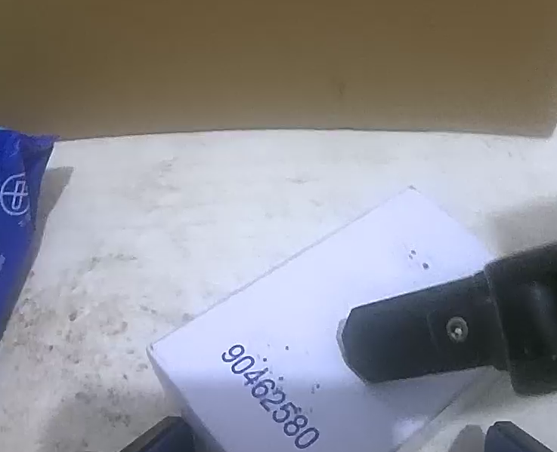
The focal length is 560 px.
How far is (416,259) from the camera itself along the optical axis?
6.31 inches

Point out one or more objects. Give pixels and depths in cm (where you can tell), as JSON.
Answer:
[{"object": "open cardboard box", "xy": [203, 11], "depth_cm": 20.1}, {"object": "stained white table", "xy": [188, 192]}, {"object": "white box", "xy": [309, 328], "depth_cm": 14.5}]

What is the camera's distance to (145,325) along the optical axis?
176 millimetres

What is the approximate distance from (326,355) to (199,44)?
13.2cm

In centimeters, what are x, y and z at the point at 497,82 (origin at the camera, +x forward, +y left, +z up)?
(21.9, -8.9, 6.2)

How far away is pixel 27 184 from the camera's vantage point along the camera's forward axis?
0.191m

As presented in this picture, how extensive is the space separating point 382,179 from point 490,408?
100mm

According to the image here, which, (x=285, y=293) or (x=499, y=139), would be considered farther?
(x=499, y=139)

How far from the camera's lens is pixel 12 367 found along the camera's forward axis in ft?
0.542

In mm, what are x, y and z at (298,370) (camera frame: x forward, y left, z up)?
(138, -5, -36)

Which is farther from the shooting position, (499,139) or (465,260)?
(499,139)

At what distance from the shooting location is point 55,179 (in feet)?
0.729

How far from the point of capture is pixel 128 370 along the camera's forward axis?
0.165 metres

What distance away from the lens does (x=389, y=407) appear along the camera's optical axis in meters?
0.131

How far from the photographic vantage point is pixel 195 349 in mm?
141

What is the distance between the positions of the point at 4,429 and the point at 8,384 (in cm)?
1.6

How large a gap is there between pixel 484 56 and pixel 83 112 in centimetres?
16.7
